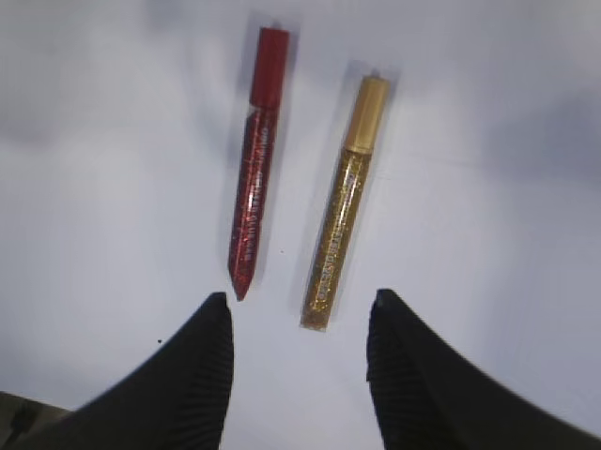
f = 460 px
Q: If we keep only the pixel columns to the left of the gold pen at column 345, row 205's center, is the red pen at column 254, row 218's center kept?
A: Yes
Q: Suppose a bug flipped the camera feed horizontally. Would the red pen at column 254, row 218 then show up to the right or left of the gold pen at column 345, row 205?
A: Right
